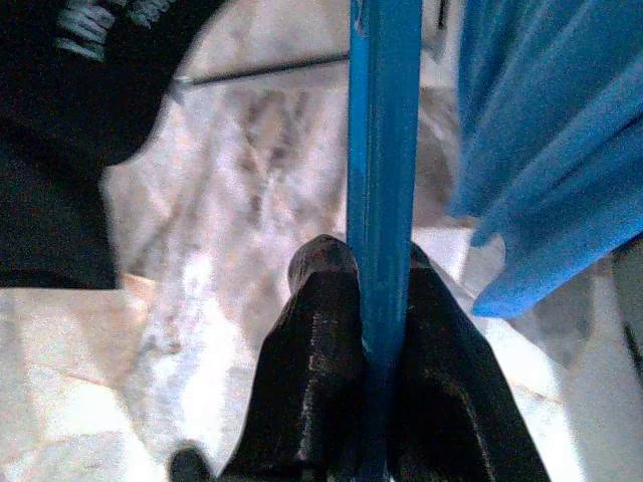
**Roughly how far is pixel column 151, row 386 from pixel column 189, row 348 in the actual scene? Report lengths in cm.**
It's about 9.2 centimeters.

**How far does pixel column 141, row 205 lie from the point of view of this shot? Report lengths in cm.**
81.9 centimeters, roughly.

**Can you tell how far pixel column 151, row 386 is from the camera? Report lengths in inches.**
About 28.7 inches from the camera.

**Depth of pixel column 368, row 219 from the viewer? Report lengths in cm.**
It's about 6.2 centimeters away.

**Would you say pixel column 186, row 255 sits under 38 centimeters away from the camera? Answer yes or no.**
No.

